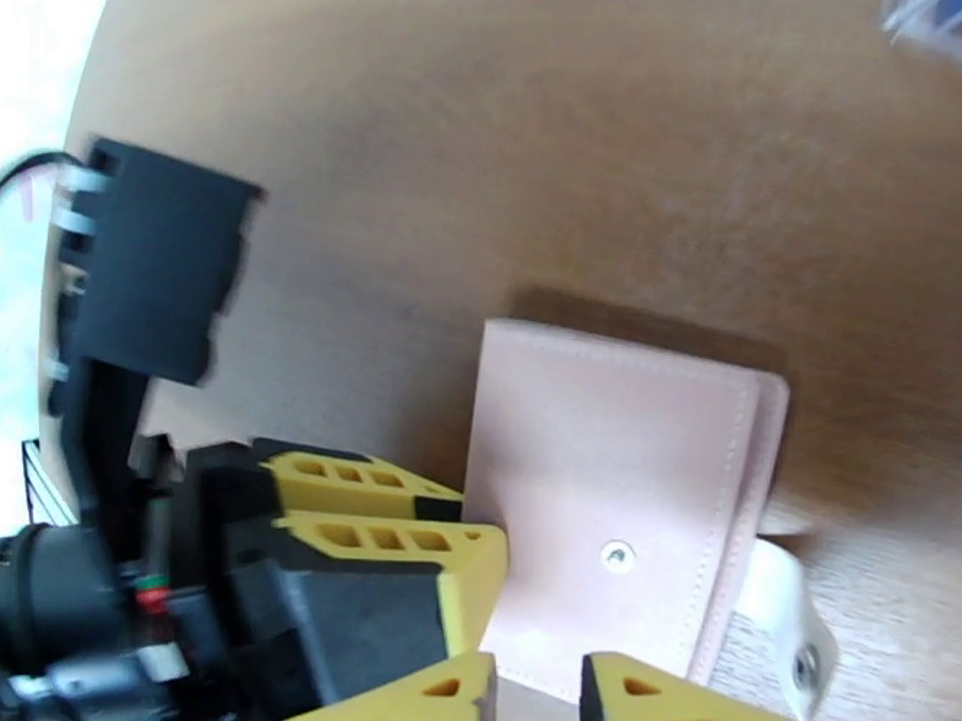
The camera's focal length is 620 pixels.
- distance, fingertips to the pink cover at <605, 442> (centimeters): 7
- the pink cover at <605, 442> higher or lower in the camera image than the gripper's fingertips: higher
